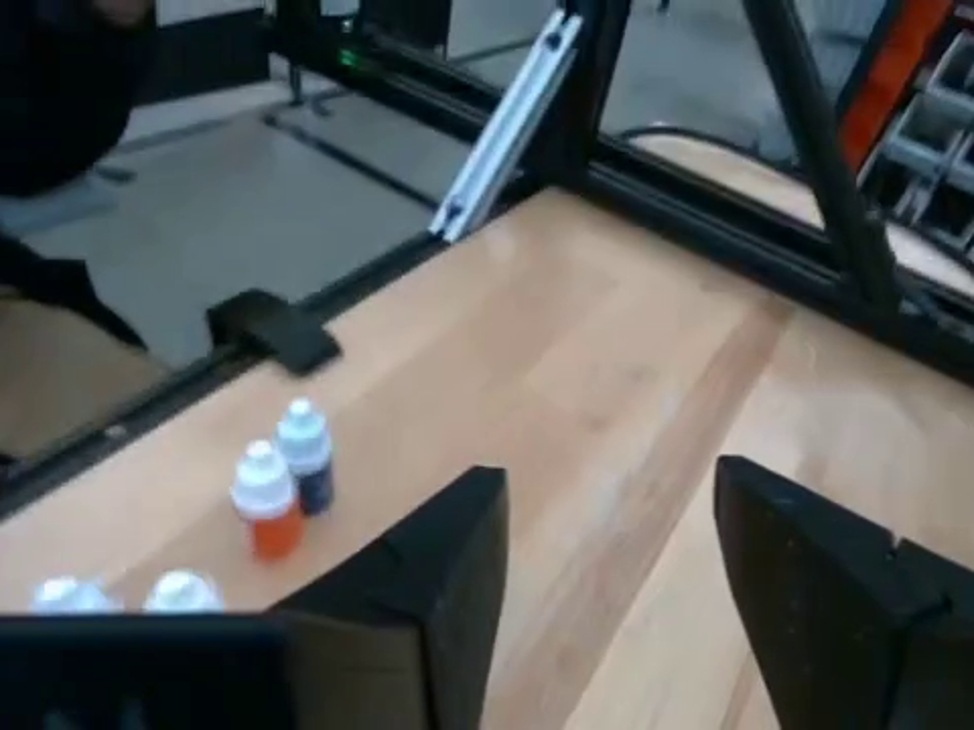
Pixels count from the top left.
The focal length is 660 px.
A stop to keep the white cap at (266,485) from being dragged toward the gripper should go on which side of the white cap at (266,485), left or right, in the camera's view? right
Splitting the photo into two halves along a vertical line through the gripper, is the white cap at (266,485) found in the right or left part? left
